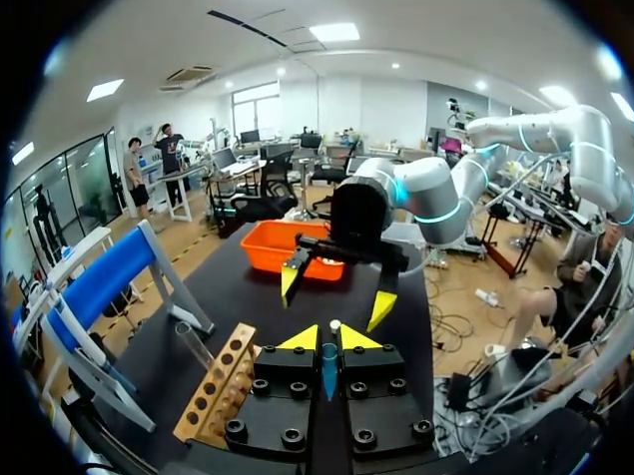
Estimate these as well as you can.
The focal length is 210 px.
Q: Who's farther from the camera here, pixel (x=152, y=214) or the rack located at (x=218, y=382)?
A: pixel (x=152, y=214)
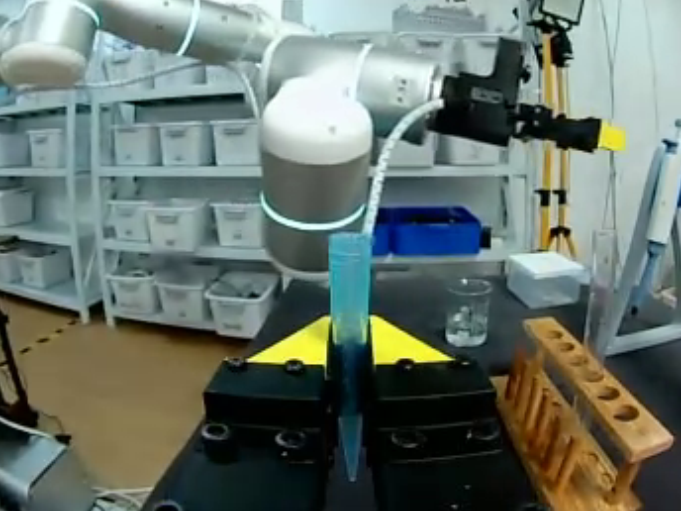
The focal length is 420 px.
Q: Who's farther from the camera here, pixel (x=559, y=416) or pixel (x=458, y=434)?
A: pixel (x=559, y=416)
